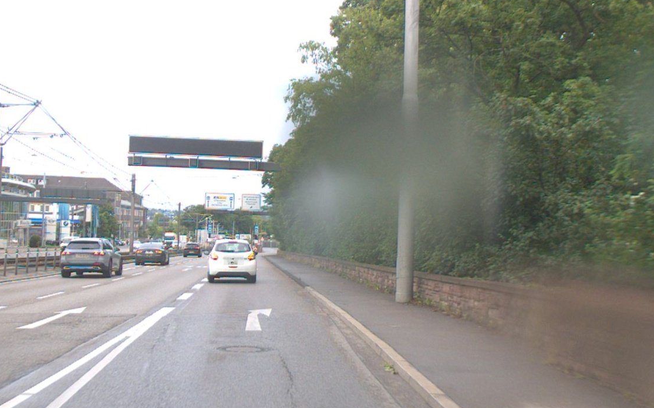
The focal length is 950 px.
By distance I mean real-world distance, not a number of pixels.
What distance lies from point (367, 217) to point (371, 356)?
24698mm

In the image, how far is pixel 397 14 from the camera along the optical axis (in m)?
25.9

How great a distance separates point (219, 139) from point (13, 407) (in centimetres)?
4605

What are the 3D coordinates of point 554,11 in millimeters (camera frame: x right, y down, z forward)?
(6479, -5229, 27445)

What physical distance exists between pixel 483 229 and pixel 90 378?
12.7m

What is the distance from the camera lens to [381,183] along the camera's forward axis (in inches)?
1140

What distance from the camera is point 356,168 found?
33.3 meters

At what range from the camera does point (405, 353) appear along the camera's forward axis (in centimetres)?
1140

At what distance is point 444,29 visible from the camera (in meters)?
24.1

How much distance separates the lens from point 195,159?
53.6 metres

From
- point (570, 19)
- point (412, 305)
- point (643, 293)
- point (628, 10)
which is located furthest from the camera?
point (570, 19)

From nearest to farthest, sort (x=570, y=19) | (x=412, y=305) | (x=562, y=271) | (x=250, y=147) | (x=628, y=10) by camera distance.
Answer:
1. (x=562, y=271)
2. (x=412, y=305)
3. (x=628, y=10)
4. (x=570, y=19)
5. (x=250, y=147)

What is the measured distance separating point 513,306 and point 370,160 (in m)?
13.5

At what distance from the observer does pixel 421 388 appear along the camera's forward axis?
9.34 m

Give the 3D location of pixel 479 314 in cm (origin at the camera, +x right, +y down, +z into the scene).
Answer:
(255, 177, 1595)

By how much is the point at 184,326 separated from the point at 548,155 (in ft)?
28.9

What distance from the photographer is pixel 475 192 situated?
20.1 m

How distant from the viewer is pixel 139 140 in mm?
53287

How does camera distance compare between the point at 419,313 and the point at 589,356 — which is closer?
the point at 589,356

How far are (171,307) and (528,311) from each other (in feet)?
27.1

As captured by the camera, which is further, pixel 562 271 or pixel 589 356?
pixel 562 271

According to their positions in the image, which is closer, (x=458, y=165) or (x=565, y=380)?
(x=565, y=380)

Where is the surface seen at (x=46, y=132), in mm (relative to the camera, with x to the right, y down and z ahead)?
(-13170, -3210, 44148)
